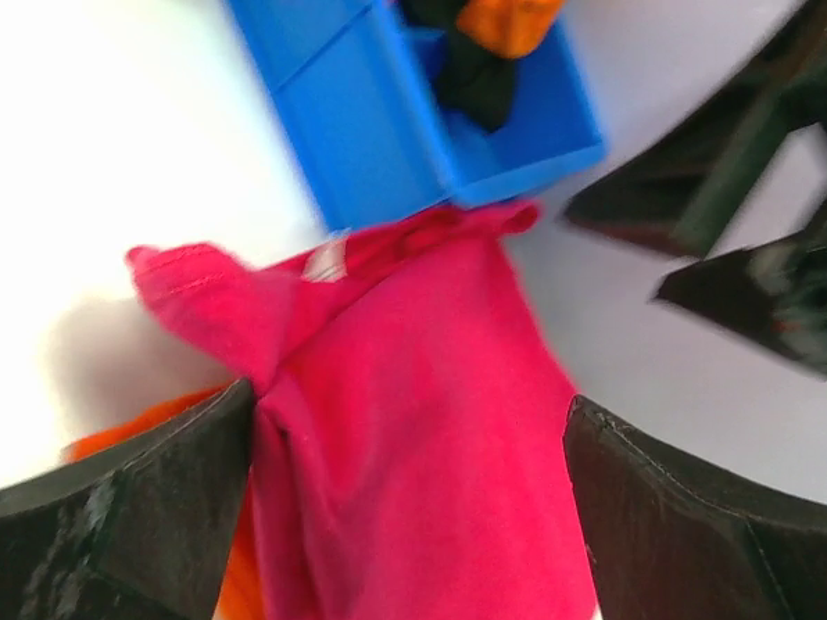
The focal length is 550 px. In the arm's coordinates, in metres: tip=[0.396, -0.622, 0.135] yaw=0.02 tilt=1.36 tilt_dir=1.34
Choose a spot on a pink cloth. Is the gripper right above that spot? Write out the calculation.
Pink cloth: pixel (421, 544)
Where the gripper would land: (227, 449)
Gap right in the picture ≈ 0.072 m
Gap up in the picture ≈ -0.034 m
Picture right, in the arm's axes = (cos(yaw), sin(yaw)) = (cos(0.02), sin(0.02)) = (1.000, 0.020)
Picture up, in the arm's axes = (-sin(yaw), cos(yaw)) = (-0.020, 1.000)
Move = gap right × picture right + gap up × picture up = 0.072 × (1.000, 0.020) + (-0.034) × (-0.020, 1.000) = (0.073, -0.033) m
New position = tip + move = (0.396, -0.622) + (0.073, -0.033) = (0.469, -0.655) m
Length of the move = √(0.073² + (-0.033)²) = 0.080 m
Lined up (within 0.02 m)? 0.080 ≥ 0.02, so no
